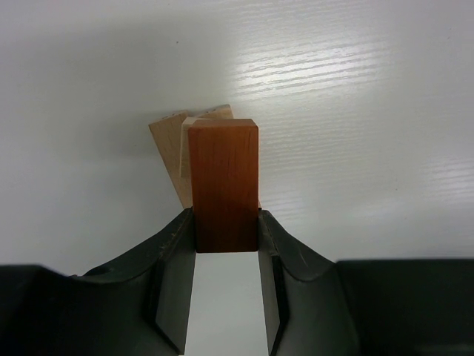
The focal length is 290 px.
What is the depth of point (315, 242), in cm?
23.0
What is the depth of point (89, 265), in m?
0.221
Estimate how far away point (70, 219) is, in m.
0.207
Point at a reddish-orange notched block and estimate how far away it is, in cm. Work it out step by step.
Pixel: (223, 144)
Endpoints: (192, 186), (258, 184)
Span in pixels = sqrt((258 - 192)^2 + (186 - 184)^2) = 66 px
Actual span ≈ 2.9 cm
Depth = focal length * actual span / span in pixels = 290 * 2.9 / 66 = 12.7 cm
